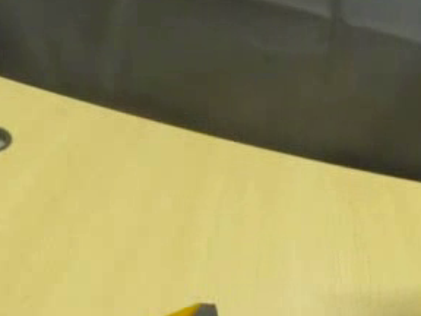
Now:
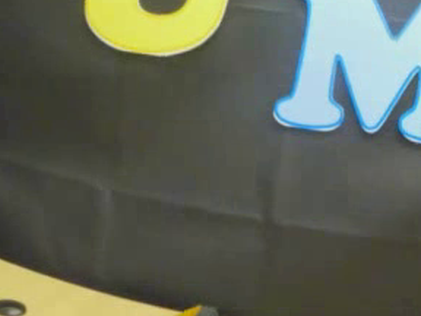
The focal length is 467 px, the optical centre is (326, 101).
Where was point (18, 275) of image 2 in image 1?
[0, 91]
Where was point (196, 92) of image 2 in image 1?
out of view
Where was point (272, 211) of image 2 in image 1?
[340, 15]
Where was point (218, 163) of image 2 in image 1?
out of view
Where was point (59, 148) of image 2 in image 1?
out of view
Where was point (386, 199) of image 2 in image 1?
out of view
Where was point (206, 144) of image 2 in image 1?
out of view
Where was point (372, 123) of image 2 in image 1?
out of view
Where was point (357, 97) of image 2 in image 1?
out of view
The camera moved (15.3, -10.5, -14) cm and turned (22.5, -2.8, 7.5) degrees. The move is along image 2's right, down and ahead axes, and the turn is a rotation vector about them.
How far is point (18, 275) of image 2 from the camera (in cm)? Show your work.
In image 1: (0, 91)
Lens distortion: too large to triangulate
Estimated depth ≈ 67.8 cm
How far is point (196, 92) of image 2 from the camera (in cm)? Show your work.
In image 1: out of view, so can't triangulate
Estimated depth ≈ 85.2 cm
